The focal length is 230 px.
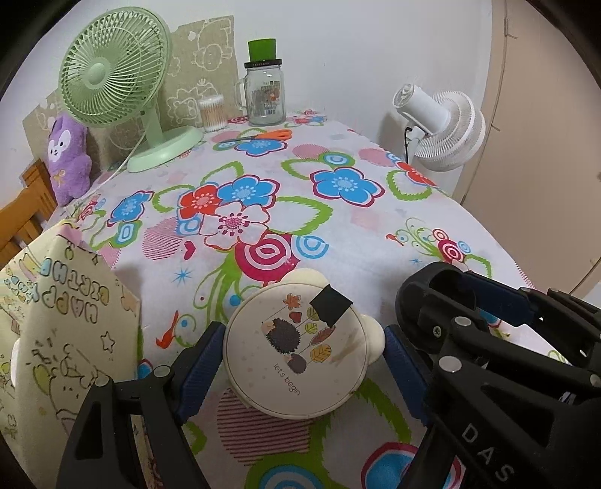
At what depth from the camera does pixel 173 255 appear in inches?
7.37

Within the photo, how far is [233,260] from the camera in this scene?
0.595 ft

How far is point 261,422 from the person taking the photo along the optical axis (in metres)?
0.107

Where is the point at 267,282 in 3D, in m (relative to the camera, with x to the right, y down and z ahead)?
(-0.026, 0.014, 0.167)

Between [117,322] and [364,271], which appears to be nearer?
[117,322]

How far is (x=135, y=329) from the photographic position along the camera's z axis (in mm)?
134

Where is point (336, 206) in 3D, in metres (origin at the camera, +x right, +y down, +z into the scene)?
(0.033, -0.055, 0.220)

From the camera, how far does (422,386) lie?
6.2 centimetres

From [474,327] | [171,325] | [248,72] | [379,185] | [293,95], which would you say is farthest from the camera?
[293,95]

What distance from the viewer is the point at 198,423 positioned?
0.341ft

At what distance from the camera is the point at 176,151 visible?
0.336 meters

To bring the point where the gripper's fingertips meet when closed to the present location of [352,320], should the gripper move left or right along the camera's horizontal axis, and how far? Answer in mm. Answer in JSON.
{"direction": "right", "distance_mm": 26}

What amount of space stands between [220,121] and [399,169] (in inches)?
14.77

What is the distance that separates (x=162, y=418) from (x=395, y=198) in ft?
0.857

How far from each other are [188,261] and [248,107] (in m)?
0.359

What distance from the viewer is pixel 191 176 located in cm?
27.9

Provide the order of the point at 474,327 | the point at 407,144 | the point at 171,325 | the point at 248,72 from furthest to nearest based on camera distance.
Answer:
the point at 407,144
the point at 248,72
the point at 171,325
the point at 474,327

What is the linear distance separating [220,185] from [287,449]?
268 millimetres

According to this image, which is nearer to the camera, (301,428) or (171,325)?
(301,428)

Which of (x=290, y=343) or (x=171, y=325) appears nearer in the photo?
(x=290, y=343)

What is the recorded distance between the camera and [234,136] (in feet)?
1.204

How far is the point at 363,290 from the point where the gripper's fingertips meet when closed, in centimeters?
5.5

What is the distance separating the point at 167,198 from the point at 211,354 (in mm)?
239

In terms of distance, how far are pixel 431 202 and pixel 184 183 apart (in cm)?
31.1

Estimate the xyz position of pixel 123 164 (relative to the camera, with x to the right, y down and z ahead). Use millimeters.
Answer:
(-359, -198, 328)

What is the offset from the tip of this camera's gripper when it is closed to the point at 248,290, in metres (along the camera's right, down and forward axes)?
(-0.039, -0.015, 0.033)

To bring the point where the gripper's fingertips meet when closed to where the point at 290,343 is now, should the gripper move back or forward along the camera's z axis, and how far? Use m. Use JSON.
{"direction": "back", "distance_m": 0.022}
